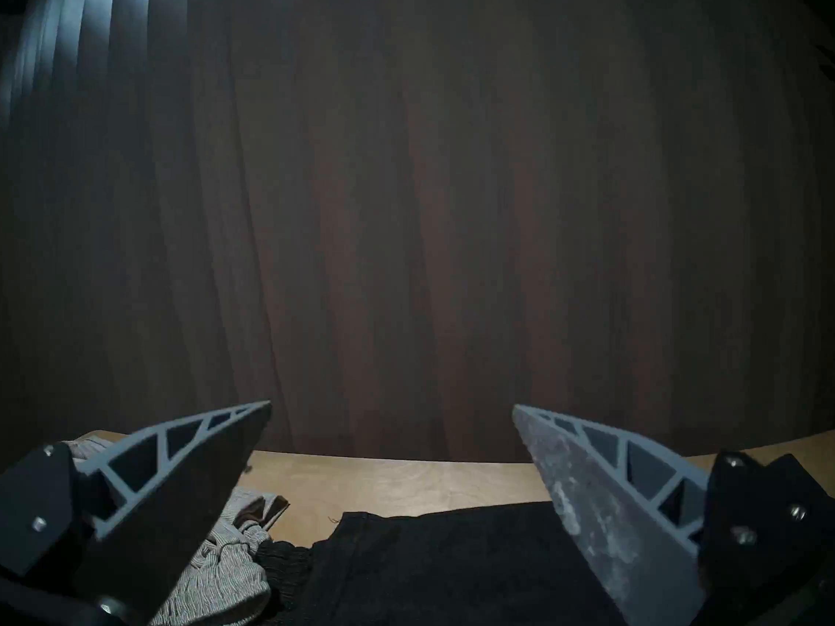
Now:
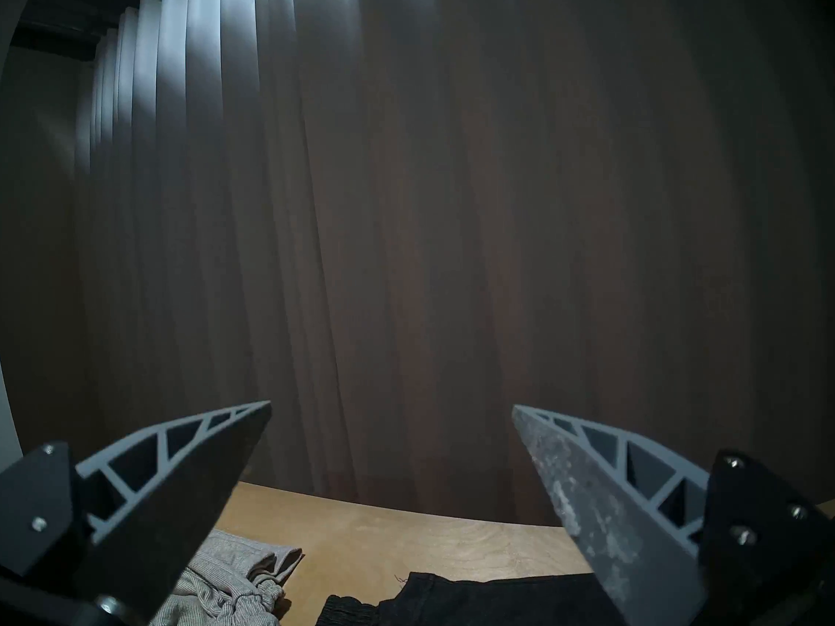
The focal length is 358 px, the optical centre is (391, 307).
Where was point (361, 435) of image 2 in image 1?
[297, 395]
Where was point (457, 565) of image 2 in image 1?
[390, 502]
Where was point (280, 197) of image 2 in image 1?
[205, 148]
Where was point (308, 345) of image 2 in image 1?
[238, 306]
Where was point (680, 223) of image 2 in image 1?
[605, 184]
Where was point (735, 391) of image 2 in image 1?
[655, 344]
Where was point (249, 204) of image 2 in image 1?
[171, 155]
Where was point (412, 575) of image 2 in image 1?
[345, 515]
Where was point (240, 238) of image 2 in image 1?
[162, 193]
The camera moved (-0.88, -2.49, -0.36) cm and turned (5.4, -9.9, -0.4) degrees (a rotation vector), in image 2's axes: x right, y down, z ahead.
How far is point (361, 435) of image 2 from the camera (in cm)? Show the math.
In image 1: (297, 395)
Lens distortion: small
Without the rotation = (297, 395) rotated by (-5.4, 9.9, 0.4) degrees = (359, 428)
Disparity in y = 428 - 435 = -7 px, too small to triangulate
Depth by eye ~ 105.3 cm
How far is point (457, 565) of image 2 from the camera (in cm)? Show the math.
In image 1: (390, 502)
Lens distortion: too large to triangulate
Depth by eye ~ 32.0 cm
